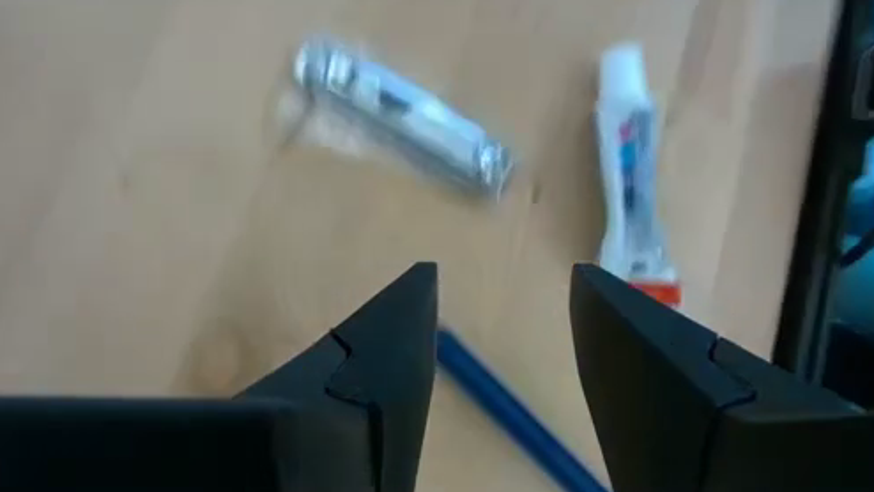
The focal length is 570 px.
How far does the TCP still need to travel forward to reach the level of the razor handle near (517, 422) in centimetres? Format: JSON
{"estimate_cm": 5.7}
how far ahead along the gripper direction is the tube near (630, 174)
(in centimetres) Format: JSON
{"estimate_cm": 10.1}
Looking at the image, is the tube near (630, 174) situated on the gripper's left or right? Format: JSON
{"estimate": "right"}
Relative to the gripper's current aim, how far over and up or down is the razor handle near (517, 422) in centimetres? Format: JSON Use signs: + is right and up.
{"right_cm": 1.2, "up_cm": -8.4}
